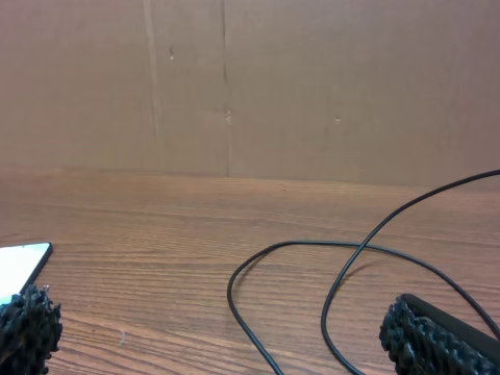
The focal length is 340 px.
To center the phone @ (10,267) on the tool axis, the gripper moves 27.0 centimeters left and 19.1 centimeters down.
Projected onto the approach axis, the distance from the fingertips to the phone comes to 26.0 centimeters.
